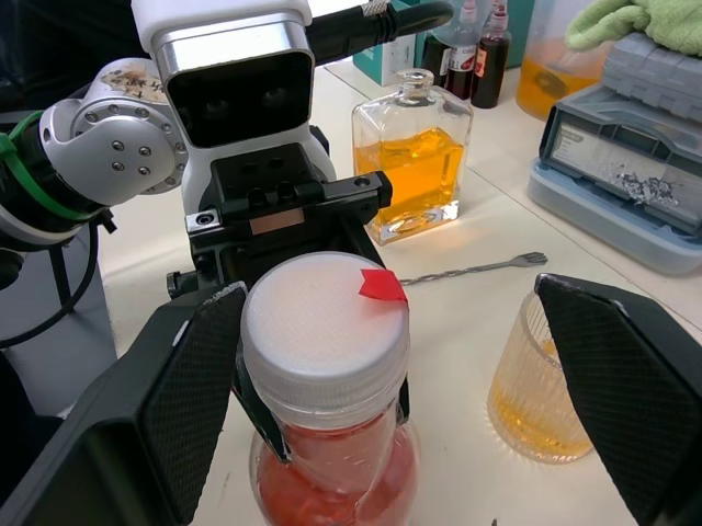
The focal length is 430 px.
| the white cap seen at (x=325, y=345) width across (cm) | 3.6 |
